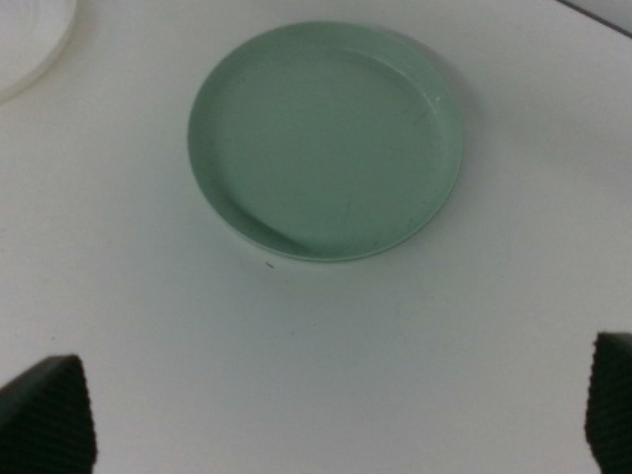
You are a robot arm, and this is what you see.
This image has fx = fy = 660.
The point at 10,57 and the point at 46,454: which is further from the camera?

the point at 10,57

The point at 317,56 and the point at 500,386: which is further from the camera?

the point at 317,56

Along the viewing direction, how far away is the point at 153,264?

approx. 43.7 centimetres

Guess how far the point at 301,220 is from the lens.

approx. 44.5 centimetres

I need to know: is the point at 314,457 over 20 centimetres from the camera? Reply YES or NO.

YES

